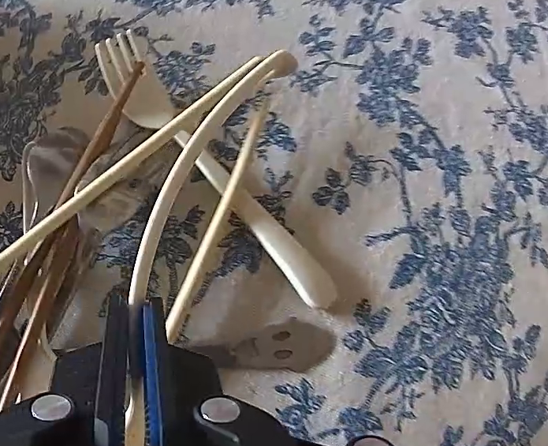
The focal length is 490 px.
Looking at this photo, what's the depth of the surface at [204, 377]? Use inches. About 3.7 inches from the camera.
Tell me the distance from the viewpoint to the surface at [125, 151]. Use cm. Close to 20.3 centimetres.
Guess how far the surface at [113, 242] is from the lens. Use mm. Roughly 189 millimetres from the viewpoint.
